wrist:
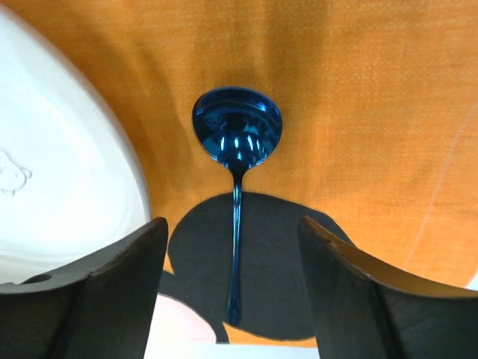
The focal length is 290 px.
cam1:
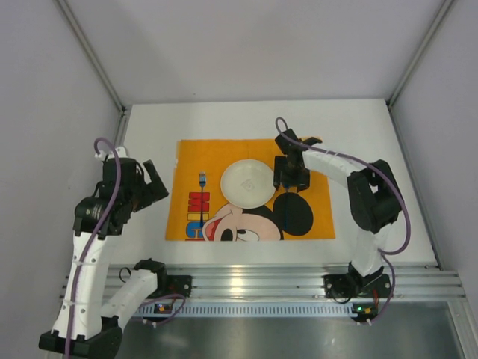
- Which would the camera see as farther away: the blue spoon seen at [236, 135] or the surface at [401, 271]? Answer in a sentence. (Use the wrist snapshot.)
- Between the blue spoon seen at [236, 135] and the surface at [401, 271], the object deeper in the scene is the blue spoon seen at [236, 135].
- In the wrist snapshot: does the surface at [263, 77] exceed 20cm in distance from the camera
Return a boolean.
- false
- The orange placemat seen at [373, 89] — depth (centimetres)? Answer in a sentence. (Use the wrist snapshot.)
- From the lens, the orange placemat seen at [373, 89] is about 12.3cm away.
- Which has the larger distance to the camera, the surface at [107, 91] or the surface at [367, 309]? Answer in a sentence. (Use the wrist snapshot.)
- When the surface at [107, 91] and the surface at [367, 309] are compared by camera distance, the farther is the surface at [107, 91].
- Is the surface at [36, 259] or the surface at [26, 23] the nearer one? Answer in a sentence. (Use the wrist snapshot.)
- In the depth comparison of the surface at [36, 259] and the surface at [26, 23], the closer one is the surface at [26, 23].
